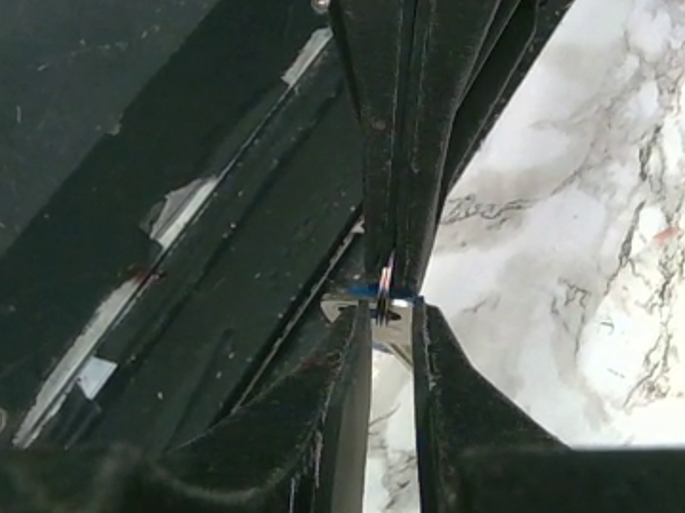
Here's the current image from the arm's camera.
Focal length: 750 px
### Camera distance of pixel <41, 48> (inches)? Number only.
15.2

### Which is nearest the camera out of pixel <338, 431> and pixel <119, 431>?
pixel <338, 431>

### If I'm looking through this camera, how far away is pixel <676, 56> (inches)? Number only.
13.4

### In this picture, how far from the camera is pixel <451, 195> (inches)? Number only.
12.9

### From pixel <451, 195>, how far is pixel <624, 269> (inches)? Number only.
3.2

